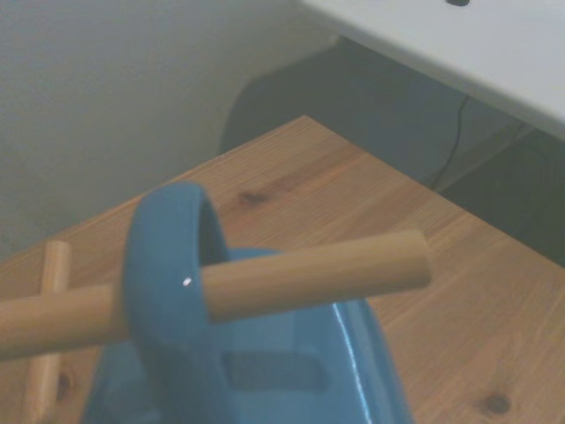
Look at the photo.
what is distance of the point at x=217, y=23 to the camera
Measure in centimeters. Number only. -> 74.8
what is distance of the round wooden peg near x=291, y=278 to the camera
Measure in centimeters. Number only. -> 8.3
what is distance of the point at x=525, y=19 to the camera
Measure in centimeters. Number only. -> 64.1
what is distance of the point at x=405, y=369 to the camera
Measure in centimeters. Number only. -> 32.2
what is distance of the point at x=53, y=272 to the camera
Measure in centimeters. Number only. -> 18.5
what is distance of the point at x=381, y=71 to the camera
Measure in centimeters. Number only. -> 104.3
